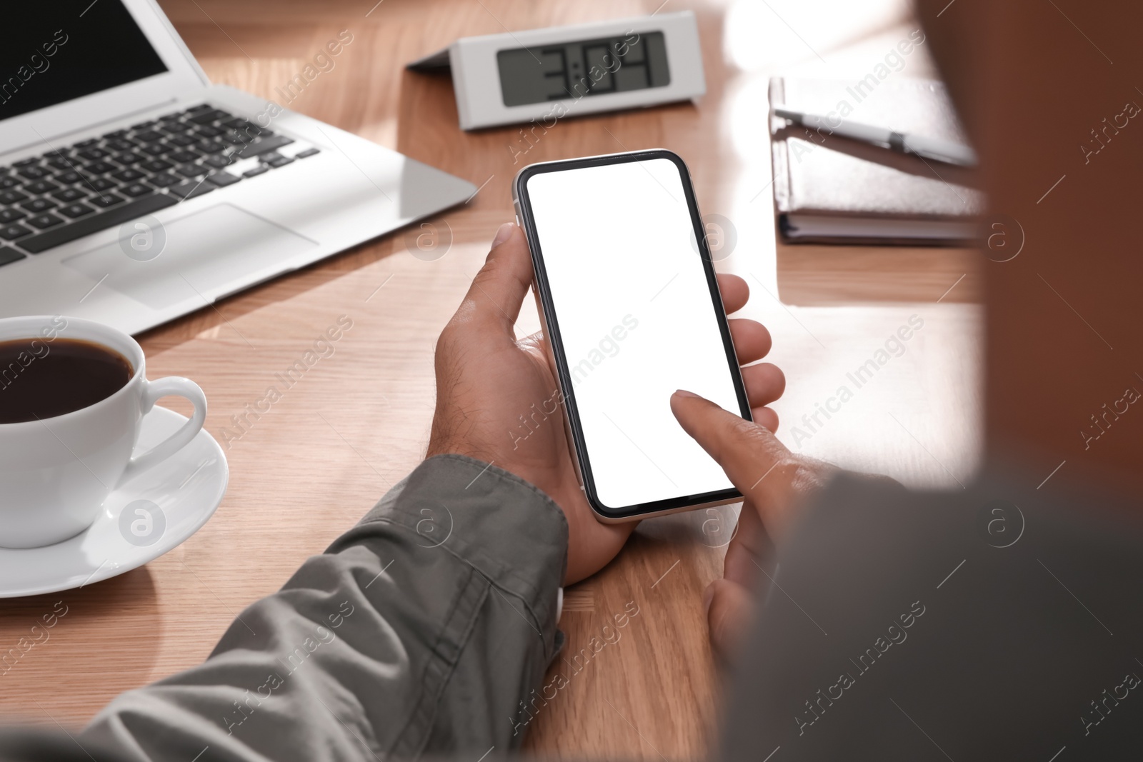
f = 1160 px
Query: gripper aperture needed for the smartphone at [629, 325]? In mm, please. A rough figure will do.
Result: around 74 millimetres
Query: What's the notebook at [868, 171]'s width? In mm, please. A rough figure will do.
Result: around 119 millimetres
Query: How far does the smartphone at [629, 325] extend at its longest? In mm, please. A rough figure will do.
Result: around 151 millimetres
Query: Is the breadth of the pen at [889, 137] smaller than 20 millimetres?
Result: yes
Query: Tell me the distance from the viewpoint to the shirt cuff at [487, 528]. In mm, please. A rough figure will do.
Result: around 413 millimetres
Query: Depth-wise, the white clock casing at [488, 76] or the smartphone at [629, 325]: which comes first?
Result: the smartphone
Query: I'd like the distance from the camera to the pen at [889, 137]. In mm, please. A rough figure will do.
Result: around 637 millimetres
